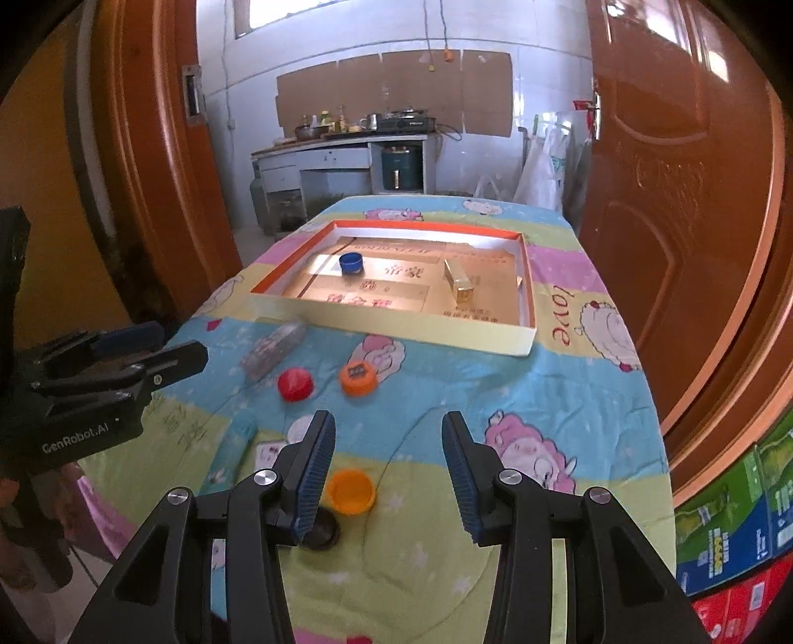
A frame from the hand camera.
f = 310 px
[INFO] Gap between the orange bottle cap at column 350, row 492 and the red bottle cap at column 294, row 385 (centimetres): 8
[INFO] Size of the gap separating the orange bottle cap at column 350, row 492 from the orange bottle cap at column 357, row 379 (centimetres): 7
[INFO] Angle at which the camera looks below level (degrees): 38
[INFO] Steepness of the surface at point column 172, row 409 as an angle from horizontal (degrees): 0
